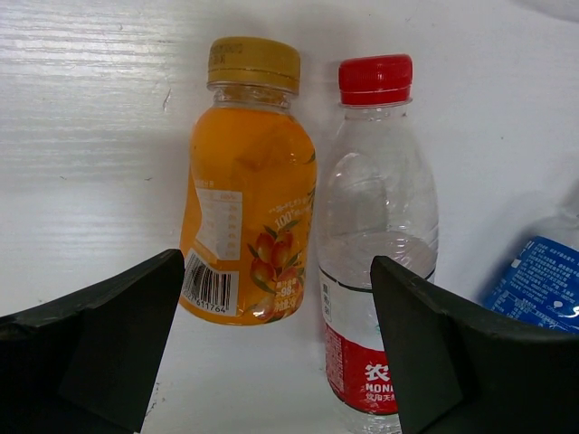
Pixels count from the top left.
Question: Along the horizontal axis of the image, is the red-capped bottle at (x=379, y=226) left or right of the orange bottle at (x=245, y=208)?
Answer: right

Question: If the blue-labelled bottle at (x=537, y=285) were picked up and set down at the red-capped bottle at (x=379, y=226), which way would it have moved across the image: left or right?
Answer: left

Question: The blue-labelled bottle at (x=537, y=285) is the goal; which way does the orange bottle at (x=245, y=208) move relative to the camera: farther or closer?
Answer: farther

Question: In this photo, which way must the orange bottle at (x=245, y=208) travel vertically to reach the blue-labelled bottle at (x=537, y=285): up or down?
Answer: down

